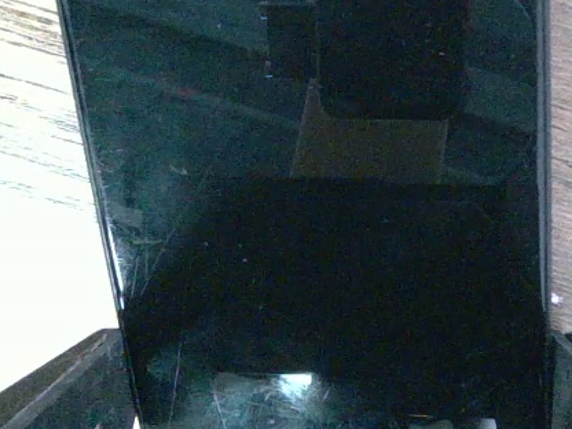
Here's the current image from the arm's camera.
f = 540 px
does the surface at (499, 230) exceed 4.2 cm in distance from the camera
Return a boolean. true
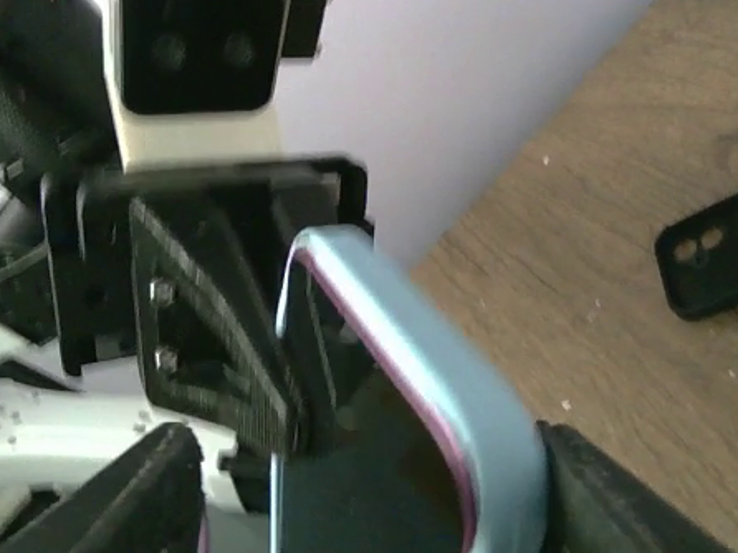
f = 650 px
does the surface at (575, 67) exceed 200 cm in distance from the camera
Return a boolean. false
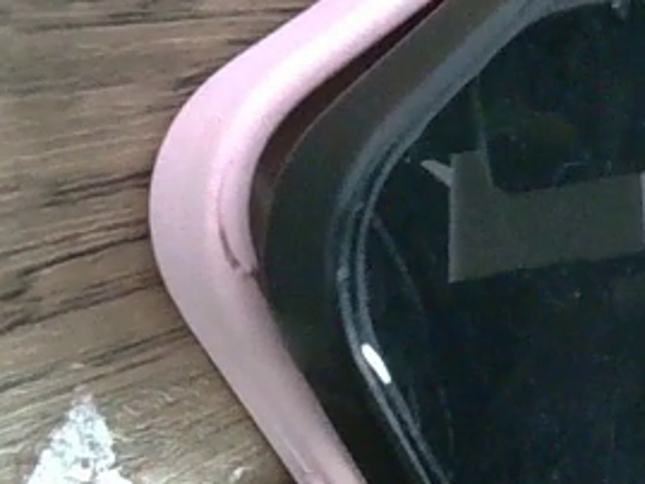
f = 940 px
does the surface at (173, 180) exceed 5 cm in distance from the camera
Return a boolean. true
